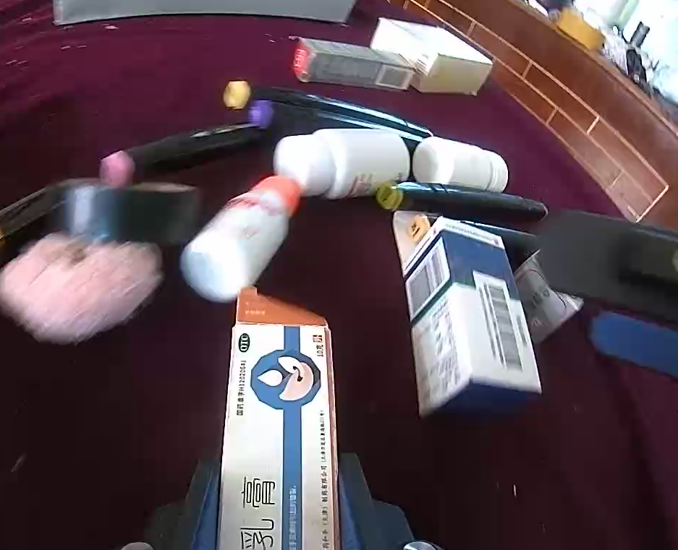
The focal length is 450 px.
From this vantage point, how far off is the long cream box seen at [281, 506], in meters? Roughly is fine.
0.09 m, roughly.
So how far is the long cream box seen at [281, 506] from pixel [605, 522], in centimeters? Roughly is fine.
It comes to 17 cm.
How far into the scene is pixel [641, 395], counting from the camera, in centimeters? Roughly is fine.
That's 23 cm.
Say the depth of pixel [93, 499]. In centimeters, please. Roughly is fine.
Maybe 10 cm.
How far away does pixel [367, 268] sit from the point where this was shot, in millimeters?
Its depth is about 203 mm.
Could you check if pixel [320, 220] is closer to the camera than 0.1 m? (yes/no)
No
